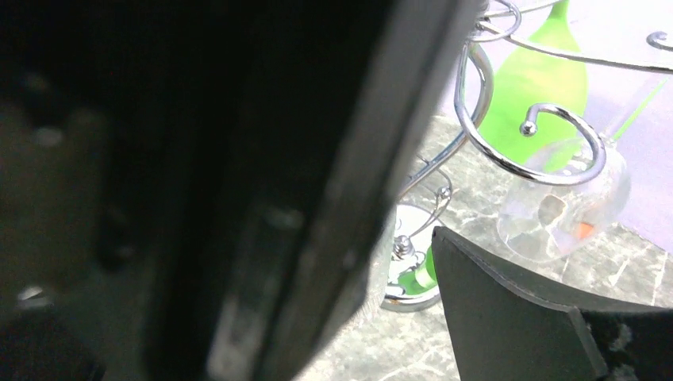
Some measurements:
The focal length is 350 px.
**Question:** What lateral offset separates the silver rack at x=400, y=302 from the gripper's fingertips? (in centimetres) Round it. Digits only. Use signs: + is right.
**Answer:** +7

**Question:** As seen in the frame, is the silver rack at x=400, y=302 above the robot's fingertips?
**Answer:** no

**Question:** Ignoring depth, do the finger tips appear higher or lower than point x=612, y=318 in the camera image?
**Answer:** higher

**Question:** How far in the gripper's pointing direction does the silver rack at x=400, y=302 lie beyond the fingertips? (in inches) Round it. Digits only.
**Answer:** 3

